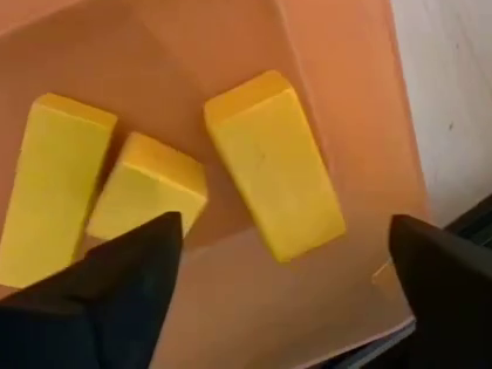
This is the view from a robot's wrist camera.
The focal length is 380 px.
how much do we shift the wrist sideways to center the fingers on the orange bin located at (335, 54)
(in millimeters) 22 mm to the right.
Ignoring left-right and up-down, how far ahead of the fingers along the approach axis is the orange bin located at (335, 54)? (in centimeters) ~6.0 cm.
